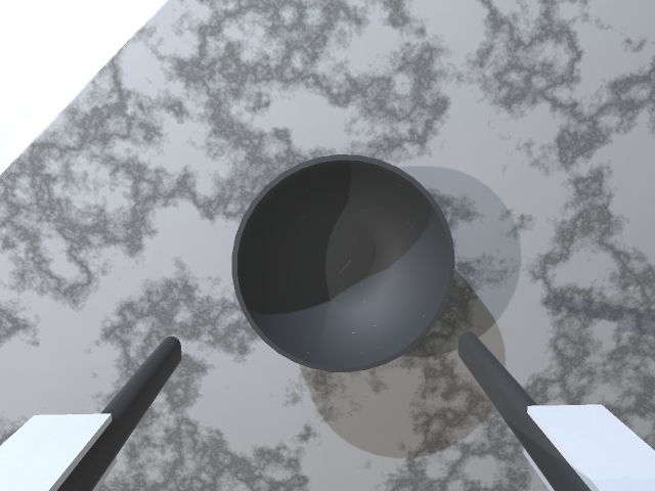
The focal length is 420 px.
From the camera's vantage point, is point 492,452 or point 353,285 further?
point 492,452

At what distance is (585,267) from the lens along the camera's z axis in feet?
0.983

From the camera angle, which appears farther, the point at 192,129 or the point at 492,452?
the point at 492,452

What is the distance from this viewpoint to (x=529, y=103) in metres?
0.278

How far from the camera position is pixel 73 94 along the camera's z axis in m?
1.016

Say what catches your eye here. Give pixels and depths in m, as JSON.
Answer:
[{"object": "bowl", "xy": [343, 263], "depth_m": 0.290}]

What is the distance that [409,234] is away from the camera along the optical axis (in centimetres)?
27.4

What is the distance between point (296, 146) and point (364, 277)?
9.9 centimetres

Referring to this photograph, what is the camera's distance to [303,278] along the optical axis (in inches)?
11.41

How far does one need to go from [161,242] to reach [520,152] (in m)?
0.249

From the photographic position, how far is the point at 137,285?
11.51 inches

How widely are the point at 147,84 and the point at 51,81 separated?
0.961 meters

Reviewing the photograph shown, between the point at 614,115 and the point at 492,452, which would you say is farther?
the point at 492,452

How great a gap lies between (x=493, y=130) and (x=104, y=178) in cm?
25.8

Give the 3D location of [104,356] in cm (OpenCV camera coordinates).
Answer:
(-15.8, 7.9, 30.1)

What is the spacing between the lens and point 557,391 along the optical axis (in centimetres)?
31.6

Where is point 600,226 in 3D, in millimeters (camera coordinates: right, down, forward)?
(189, -13, 295)

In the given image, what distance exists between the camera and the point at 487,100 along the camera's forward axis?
277 millimetres
